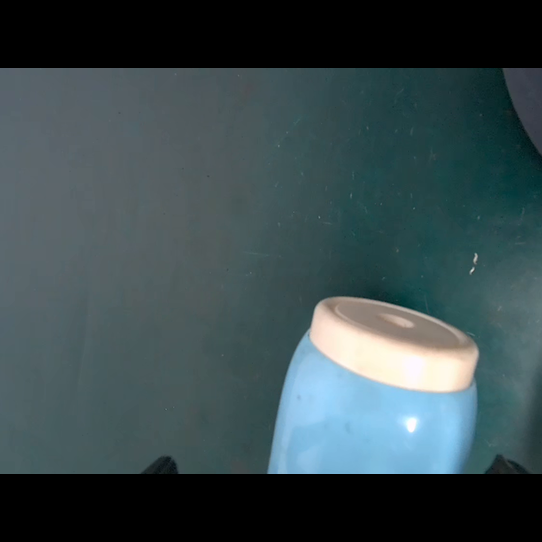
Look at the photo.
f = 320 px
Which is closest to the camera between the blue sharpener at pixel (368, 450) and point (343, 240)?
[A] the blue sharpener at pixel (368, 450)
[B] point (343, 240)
[A]
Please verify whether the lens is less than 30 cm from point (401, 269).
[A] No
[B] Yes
[B]
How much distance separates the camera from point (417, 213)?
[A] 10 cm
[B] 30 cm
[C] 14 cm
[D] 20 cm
[C]
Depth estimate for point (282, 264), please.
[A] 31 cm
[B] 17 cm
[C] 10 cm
[B]
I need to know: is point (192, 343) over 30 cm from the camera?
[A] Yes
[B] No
[B]
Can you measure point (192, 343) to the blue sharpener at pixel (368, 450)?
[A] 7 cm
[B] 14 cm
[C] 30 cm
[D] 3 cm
[B]
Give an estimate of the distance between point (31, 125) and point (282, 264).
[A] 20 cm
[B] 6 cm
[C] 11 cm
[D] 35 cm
[A]
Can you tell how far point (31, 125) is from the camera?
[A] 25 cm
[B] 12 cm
[A]
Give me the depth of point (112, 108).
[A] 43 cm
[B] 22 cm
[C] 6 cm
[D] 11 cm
[B]
